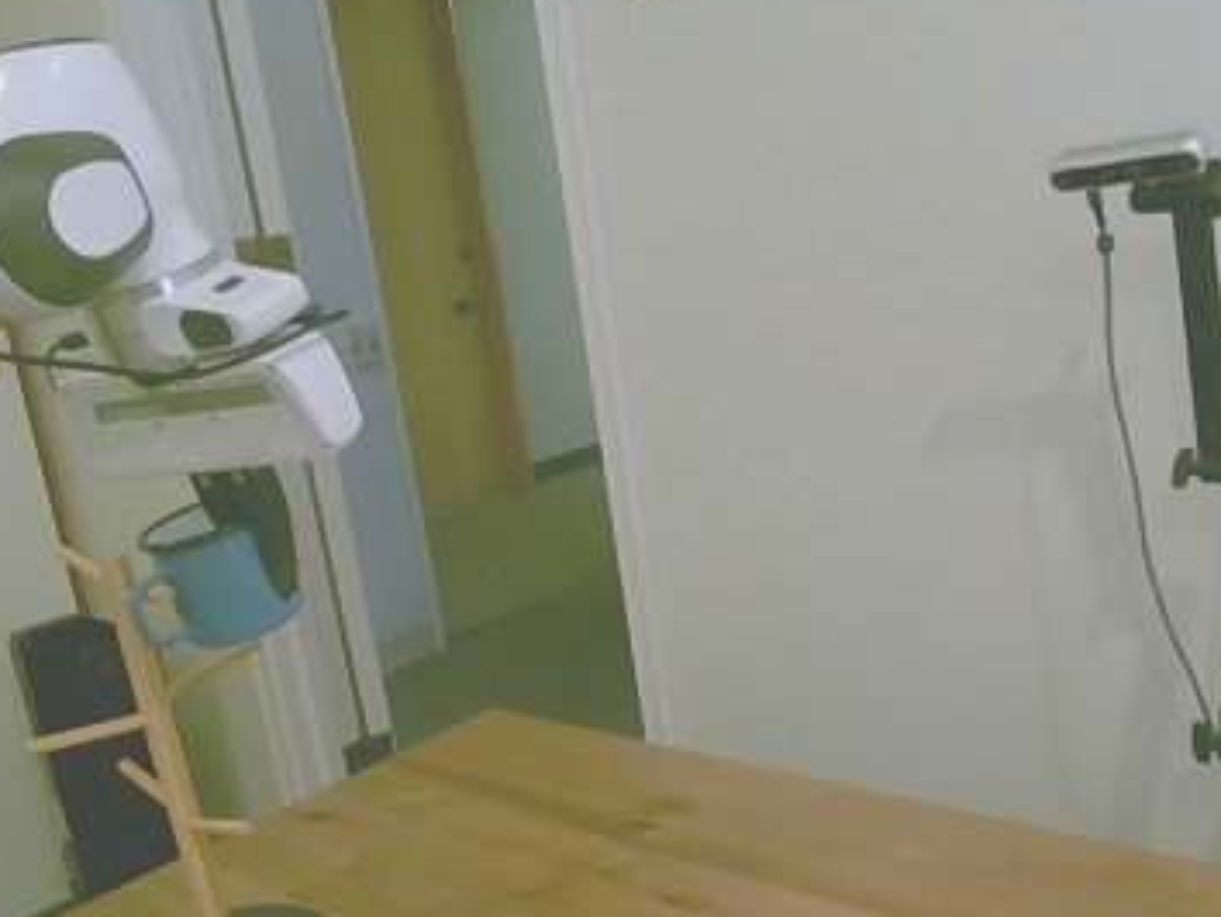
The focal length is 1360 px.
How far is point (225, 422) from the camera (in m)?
0.817
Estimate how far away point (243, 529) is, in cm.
87.0
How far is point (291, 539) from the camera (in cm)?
88.5
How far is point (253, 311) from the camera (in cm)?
76.1
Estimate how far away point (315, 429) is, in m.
0.795
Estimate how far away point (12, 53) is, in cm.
70.8
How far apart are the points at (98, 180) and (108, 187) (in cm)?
0.7
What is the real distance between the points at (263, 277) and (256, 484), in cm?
13.1
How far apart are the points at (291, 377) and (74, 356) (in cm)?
17.6
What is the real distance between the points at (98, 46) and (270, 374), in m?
0.194
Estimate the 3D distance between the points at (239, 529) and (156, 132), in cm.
24.5
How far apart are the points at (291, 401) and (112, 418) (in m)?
0.140
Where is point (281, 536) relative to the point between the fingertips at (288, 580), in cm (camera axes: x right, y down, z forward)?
0.2, -2.9, -2.2
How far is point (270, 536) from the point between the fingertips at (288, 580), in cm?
4.3
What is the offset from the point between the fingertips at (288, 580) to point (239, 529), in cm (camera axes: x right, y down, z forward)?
-2.3, -3.4, -2.6
